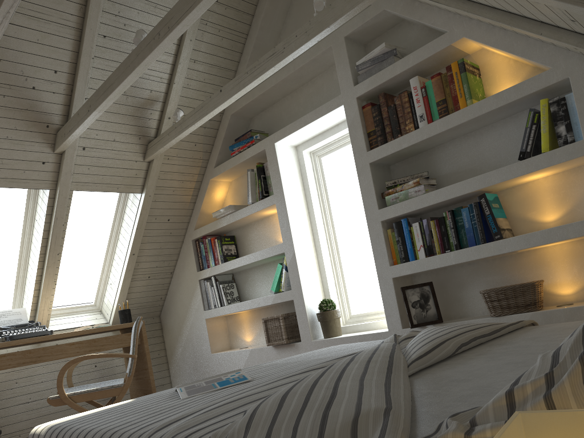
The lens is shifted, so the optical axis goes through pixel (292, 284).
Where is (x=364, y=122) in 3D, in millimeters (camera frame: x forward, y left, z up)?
(2837, -411, 912)

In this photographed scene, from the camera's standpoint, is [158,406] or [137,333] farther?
[137,333]

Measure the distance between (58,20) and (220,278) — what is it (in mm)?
2003

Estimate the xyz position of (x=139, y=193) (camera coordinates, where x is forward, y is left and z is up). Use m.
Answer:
(3.62, 1.10, 0.65)

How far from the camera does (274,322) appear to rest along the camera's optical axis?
3.43 m

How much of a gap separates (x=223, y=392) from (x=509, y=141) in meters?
1.93

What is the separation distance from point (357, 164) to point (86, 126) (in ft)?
5.03

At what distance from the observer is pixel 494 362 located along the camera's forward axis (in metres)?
1.16

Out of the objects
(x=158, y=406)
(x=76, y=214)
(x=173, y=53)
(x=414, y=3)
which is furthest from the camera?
(x=76, y=214)

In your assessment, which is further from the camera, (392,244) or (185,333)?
(185,333)

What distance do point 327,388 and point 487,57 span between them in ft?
7.44

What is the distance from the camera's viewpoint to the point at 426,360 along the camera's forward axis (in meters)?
1.23

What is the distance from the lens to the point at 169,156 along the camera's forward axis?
3.59m

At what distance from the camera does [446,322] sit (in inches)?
103

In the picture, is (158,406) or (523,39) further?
(523,39)

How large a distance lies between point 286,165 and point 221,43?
0.90 metres

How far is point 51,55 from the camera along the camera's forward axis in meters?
2.73

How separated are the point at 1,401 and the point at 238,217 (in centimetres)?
213

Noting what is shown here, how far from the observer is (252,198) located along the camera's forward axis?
351 cm

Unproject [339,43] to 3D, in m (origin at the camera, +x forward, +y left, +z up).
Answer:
(2.87, -0.27, 1.38)

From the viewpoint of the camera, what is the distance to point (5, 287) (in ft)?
12.1

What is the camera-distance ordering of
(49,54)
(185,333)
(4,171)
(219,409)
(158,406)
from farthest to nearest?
(185,333), (4,171), (49,54), (158,406), (219,409)

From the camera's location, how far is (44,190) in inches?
128
